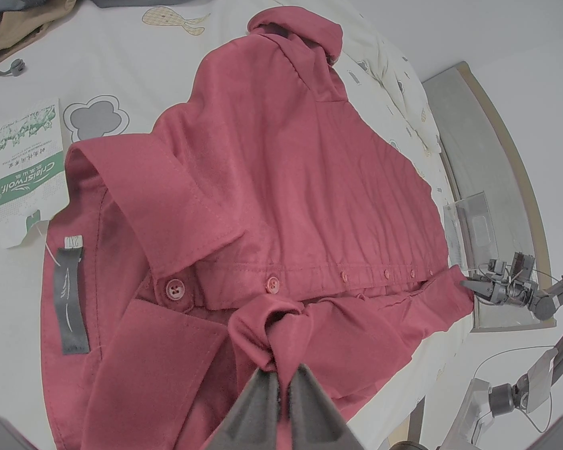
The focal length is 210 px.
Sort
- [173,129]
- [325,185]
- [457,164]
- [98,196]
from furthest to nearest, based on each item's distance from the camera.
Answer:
[457,164] > [325,185] > [173,129] > [98,196]

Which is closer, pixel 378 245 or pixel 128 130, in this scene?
pixel 128 130

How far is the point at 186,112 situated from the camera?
11.9 centimetres

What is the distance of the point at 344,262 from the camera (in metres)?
0.195

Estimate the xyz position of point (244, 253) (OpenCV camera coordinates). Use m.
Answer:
(-0.021, 0.016, 0.119)

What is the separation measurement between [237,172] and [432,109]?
150.8cm

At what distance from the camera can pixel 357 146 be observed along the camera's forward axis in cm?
28.2

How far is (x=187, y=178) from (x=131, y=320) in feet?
0.253

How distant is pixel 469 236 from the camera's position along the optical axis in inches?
19.03

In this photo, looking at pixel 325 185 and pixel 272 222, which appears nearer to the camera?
pixel 272 222

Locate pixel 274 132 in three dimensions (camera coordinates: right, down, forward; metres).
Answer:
(-0.006, -0.077, 0.168)

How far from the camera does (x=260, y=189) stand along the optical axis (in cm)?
13.4

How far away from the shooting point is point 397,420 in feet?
0.680

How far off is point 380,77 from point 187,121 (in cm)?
66.8

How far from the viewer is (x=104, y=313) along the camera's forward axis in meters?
0.075

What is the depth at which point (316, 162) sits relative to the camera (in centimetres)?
20.5

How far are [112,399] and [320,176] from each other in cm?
22.5

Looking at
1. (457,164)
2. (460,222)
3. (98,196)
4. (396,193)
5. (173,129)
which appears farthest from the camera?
(457,164)

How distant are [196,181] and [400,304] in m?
0.272

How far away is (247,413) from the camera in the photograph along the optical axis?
49 mm

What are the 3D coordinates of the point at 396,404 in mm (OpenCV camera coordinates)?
(170, 253, 206)

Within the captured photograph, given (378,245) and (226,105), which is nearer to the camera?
(226,105)

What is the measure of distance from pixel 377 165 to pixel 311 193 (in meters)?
0.185
